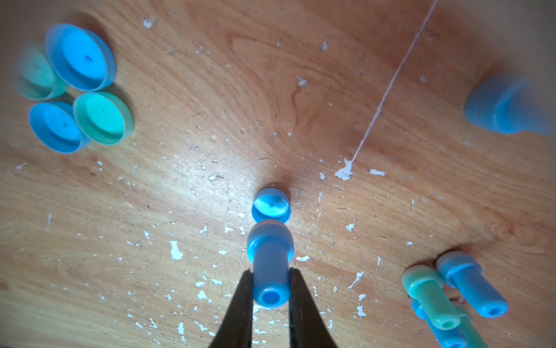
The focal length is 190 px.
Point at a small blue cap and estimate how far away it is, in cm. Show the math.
Location: (271, 206)
Opposite edges: (252, 205), (290, 205)
Size in the image = 290 - 252 = 38 px
True size: about 2.4 cm
Depth = focal length * true size / size in the image = 190 * 2.4 / 38 = 12.0 cm
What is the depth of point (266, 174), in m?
0.13
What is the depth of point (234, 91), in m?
0.10
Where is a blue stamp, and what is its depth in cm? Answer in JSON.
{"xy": [270, 259], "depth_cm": 9.1}
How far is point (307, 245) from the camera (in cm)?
15.1
